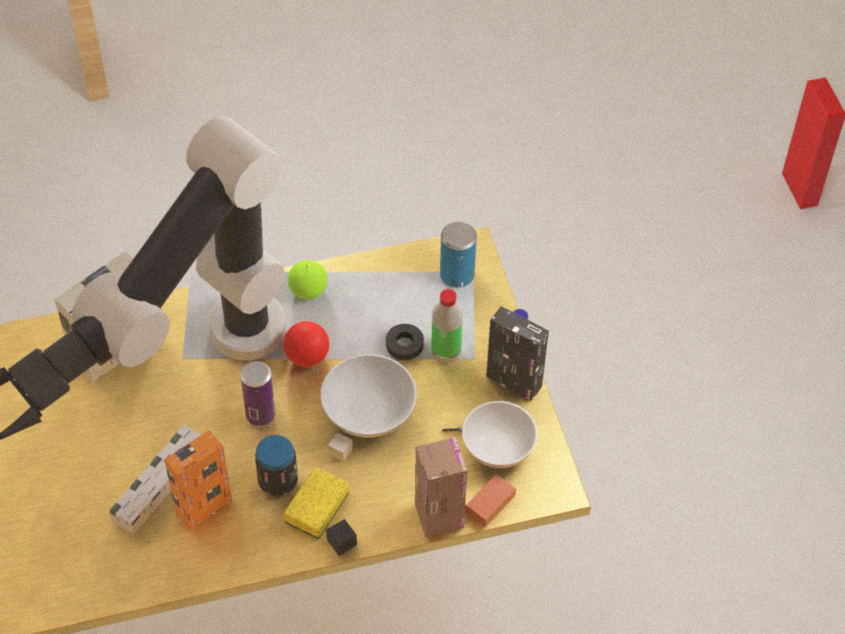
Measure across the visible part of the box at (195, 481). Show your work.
Physical size ~ 10.6 cm
Opposite edges: (172, 497), (225, 462)
Apparent size = sqrt((225 - 172)**2 + (497 - 462)**2) = 64 px
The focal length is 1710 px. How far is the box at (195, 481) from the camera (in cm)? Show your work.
Depth = focal length * physical size / apparent size = 1710 * 10.6 / 64 = 283.2 cm
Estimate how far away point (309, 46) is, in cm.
442.5
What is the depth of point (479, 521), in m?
2.902
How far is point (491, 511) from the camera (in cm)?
289.4
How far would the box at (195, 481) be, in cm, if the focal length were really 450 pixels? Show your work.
Depth = focal length * physical size / apparent size = 450 * 10.6 / 64 = 74.5 cm
